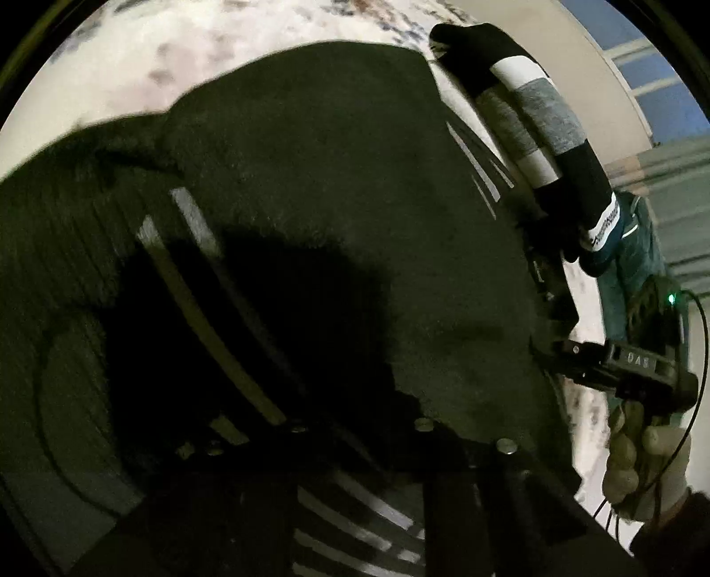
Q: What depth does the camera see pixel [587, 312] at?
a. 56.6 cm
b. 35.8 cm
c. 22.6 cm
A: b
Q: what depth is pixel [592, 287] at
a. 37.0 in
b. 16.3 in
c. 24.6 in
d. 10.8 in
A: b
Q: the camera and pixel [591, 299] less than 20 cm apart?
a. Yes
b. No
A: b
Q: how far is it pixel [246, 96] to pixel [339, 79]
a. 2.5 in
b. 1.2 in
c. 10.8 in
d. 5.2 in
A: a
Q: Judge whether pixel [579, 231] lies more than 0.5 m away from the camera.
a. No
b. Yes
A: a
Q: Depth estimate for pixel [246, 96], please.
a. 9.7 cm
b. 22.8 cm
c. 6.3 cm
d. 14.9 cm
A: a
